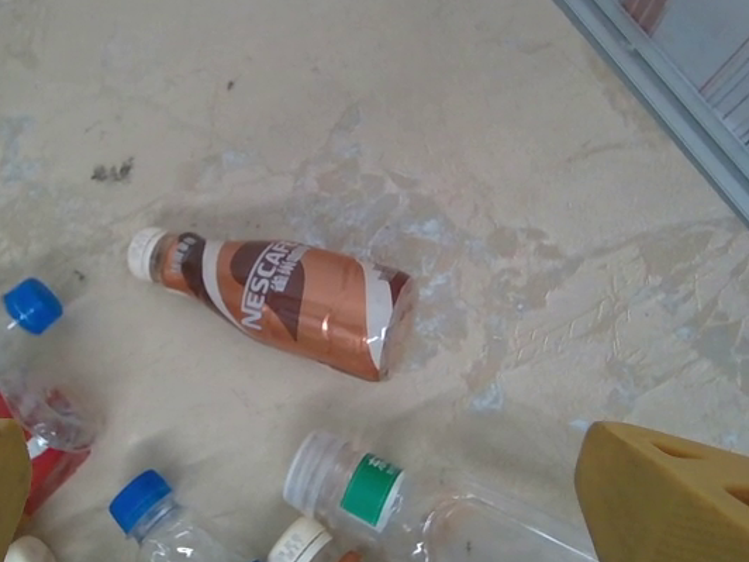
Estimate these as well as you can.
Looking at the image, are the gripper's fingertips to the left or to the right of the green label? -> left
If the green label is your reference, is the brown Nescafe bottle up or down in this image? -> up
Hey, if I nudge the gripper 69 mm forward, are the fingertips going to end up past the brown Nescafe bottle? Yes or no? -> no
